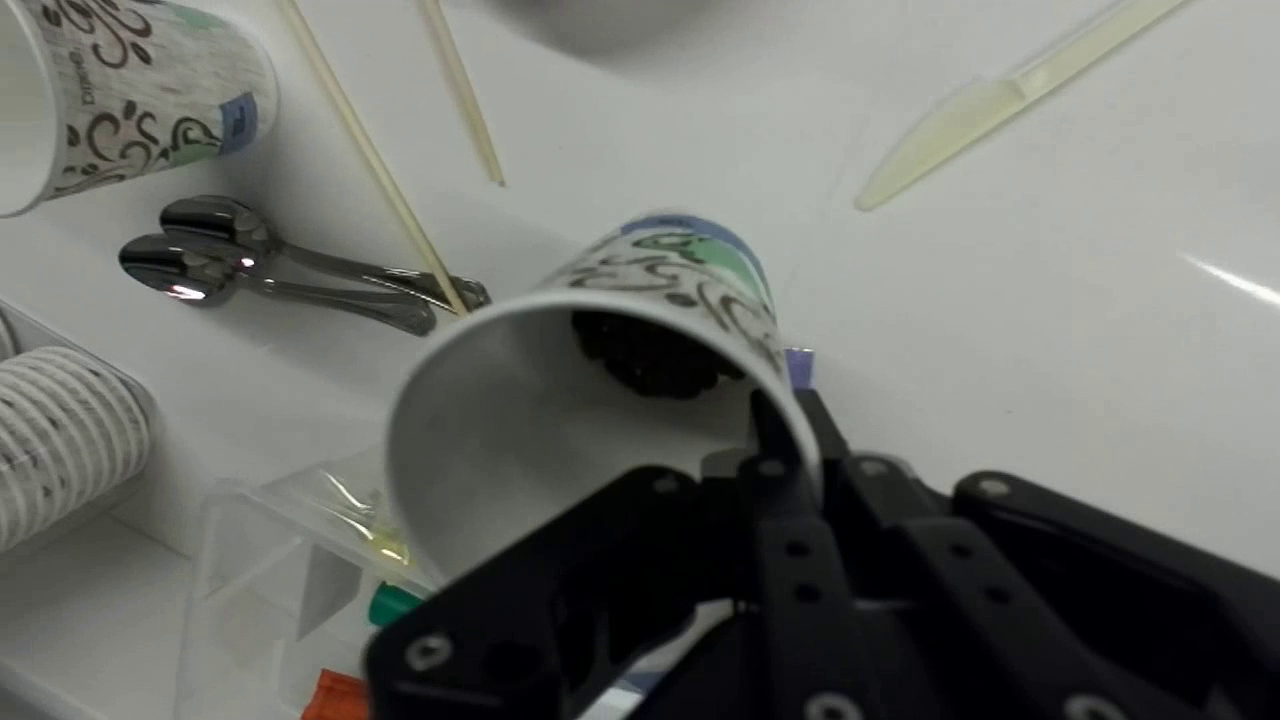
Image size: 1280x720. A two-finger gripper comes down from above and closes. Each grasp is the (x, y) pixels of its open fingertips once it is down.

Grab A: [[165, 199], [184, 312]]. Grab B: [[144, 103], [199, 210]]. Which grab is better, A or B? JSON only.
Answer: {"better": "A", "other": "finger_hits_object"}

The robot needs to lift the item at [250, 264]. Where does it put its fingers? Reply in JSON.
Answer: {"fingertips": [[170, 190], [245, 301]]}

